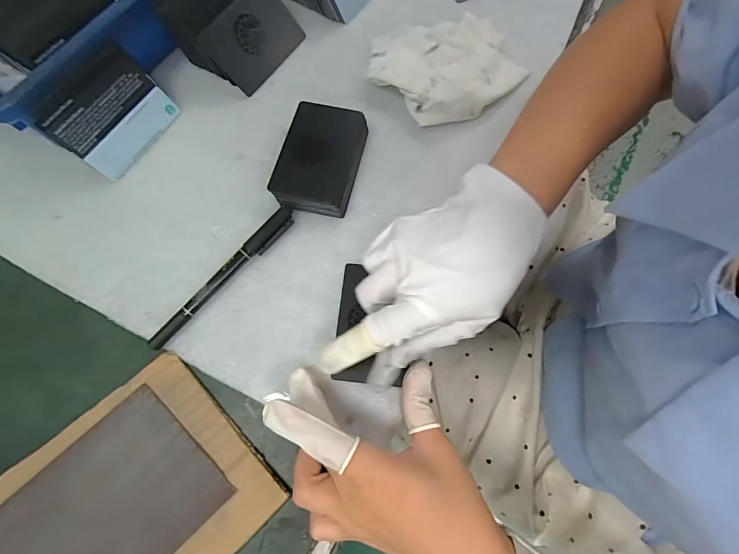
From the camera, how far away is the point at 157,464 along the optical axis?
0.24 m

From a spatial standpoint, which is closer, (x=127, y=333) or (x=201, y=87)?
(x=127, y=333)

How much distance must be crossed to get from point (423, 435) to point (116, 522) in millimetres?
193

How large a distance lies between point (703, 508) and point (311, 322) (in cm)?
22.9

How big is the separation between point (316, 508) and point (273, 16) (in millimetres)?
384

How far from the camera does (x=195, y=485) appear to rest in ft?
0.77

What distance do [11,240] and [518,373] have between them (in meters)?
0.46

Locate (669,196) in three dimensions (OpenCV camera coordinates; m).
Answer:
(0.150, -0.040, 0.190)

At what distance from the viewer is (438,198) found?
0.30 meters

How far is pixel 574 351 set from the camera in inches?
12.56

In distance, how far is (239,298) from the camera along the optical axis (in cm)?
28.1

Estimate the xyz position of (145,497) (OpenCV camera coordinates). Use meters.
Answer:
(-0.139, 0.136, 0.234)

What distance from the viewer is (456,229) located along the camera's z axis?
0.23 m

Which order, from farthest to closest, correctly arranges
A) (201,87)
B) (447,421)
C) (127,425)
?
(447,421)
(201,87)
(127,425)

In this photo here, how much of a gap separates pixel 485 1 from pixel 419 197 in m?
0.22

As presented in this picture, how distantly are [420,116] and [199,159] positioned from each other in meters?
0.19

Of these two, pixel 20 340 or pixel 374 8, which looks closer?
pixel 20 340

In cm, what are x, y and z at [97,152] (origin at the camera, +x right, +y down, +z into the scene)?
(-21.6, -9.9, 30.1)

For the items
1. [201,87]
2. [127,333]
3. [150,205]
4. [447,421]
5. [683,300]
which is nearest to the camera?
[683,300]

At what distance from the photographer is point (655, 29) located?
0.24 meters

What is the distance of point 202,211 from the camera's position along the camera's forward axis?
0.998 ft

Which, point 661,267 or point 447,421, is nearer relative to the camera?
point 661,267

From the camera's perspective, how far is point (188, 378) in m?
0.26
